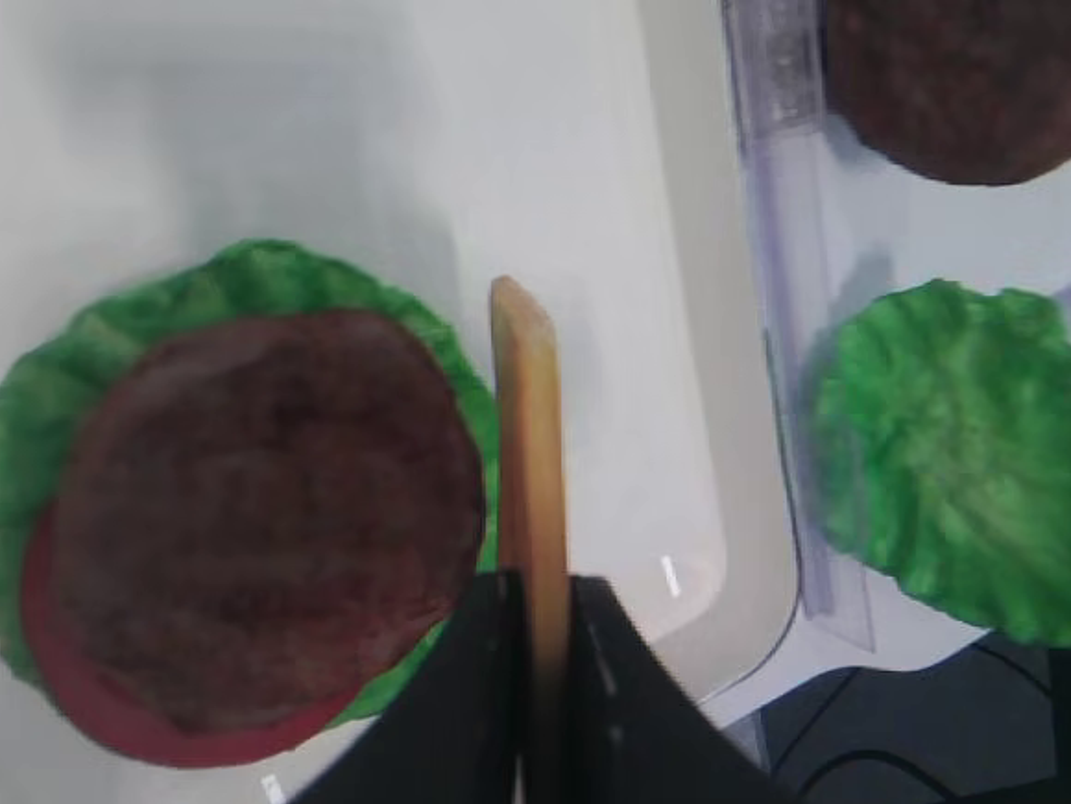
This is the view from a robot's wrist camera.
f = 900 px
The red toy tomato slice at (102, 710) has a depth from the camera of 0.19 m.
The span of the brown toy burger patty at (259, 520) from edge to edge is 0.09 m.
